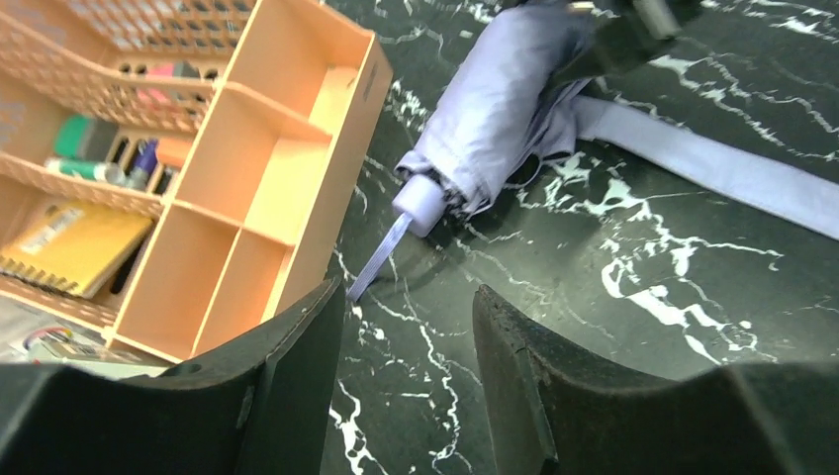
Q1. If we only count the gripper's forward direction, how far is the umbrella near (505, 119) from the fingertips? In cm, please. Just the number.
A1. 12.5

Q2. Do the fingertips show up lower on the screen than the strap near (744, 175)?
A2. Yes.

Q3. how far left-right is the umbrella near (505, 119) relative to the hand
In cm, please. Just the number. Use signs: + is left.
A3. -5.5

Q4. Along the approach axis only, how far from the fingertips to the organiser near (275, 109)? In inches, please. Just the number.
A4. 6.3

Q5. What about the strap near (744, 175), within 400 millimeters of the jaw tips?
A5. Yes.

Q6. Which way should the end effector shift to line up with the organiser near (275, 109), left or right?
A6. left

